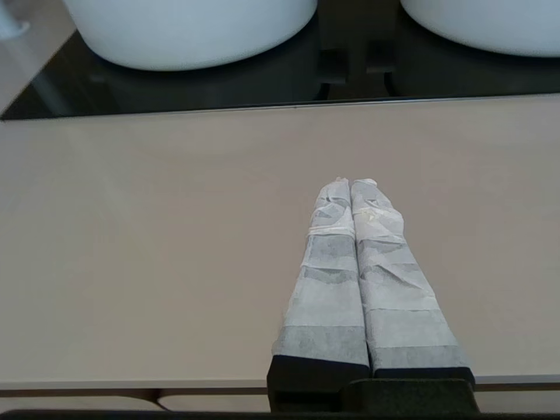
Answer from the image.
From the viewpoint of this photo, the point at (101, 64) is 47.5 centimetres away.
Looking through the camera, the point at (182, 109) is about 39.4 centimetres away.
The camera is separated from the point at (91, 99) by 43.0 centimetres.
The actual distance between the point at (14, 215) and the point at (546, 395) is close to 39.5 centimetres.
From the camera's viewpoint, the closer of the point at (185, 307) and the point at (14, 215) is the point at (185, 307).
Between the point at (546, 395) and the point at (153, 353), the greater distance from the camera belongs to the point at (153, 353).
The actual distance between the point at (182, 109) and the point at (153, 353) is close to 24.8 centimetres.
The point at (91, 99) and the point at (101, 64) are 7.1 centimetres apart.
